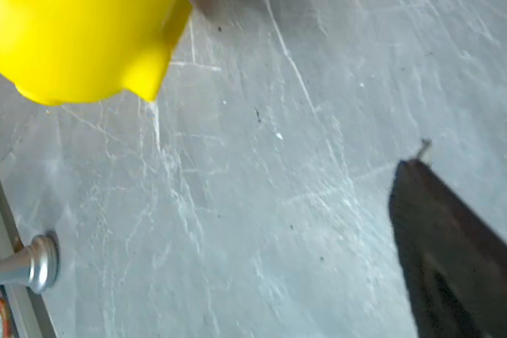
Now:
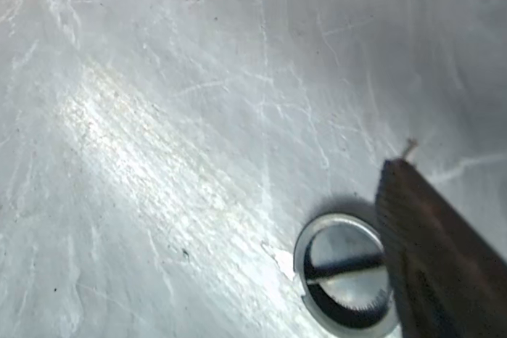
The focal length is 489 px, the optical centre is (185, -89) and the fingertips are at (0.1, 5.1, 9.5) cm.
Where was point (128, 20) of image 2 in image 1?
[242, 240]
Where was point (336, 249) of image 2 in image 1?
out of view
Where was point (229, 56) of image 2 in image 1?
[337, 306]
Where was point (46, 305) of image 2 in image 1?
out of view
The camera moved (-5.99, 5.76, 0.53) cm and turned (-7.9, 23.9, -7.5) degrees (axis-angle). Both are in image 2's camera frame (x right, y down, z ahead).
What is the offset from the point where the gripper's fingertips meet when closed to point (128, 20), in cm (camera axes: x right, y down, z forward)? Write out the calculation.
Match in image 1: (242, 240)
Lens distortion: small, but non-square pixels can throw off triangulation
Depth: about 22.2 cm
Right of the camera: about -2.6 cm
Down from the camera: about 4.6 cm
From the fingertips = (right, down, depth) - fingertips = (-2.6, 4.6, 22.2) - (0.1, 5.1, 9.5) = (-2.7, -0.5, 12.7) cm
If I closed now, would that point be between the fingertips? no
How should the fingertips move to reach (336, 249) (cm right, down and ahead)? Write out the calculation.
Match in image 1: out of view, so can't triangulate
Depth: about 17.2 cm
Right of the camera: about 5.3 cm
Down from the camera: about 11.1 cm
From the fingertips = (right, down, depth) - fingertips = (5.3, 11.1, 17.2) - (0.1, 5.1, 9.5) = (5.2, 6.0, 7.7) cm
If I closed now, would that point be between the fingertips? no
